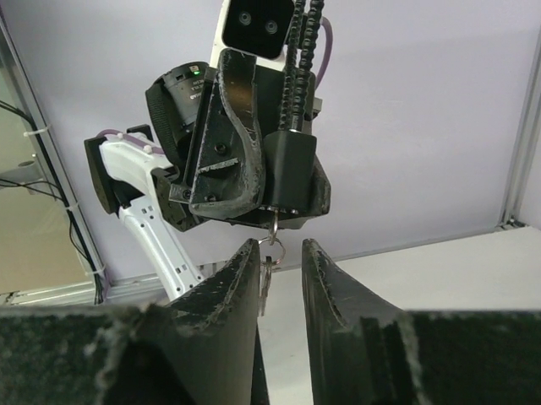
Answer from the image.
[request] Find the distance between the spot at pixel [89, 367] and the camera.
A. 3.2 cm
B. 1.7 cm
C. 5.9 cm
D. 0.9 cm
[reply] A. 3.2 cm
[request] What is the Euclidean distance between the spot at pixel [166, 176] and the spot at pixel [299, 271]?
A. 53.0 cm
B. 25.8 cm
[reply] A. 53.0 cm
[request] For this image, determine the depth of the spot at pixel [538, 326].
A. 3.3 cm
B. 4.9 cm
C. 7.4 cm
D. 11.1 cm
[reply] A. 3.3 cm
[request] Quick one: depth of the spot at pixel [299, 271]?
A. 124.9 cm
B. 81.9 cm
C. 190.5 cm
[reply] B. 81.9 cm
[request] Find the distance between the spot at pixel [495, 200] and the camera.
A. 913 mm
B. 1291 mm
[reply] A. 913 mm
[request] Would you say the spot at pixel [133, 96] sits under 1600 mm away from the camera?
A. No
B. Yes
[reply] B. Yes
